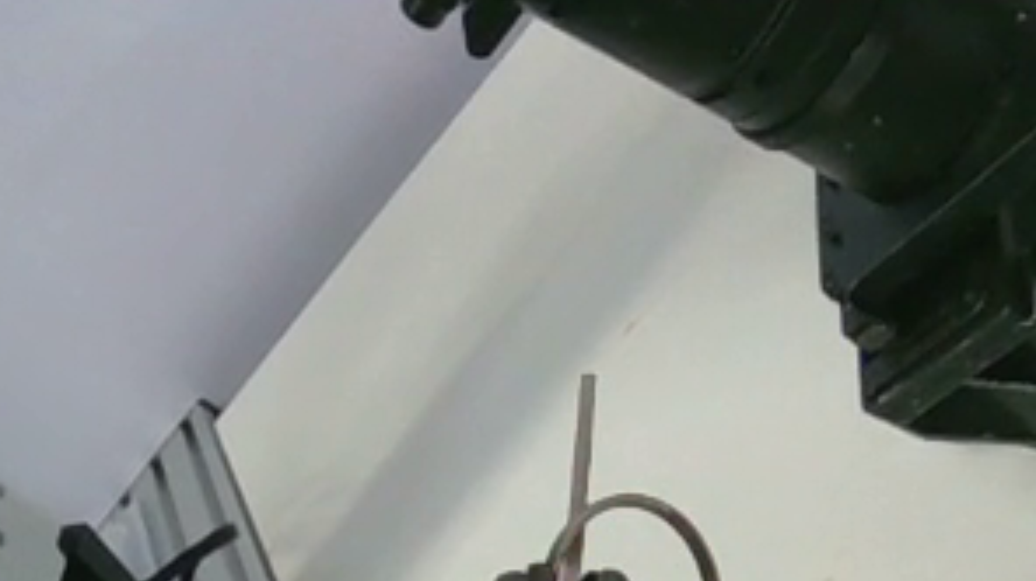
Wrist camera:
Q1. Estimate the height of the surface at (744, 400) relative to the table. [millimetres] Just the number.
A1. 0

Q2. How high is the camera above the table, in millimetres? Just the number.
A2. 328

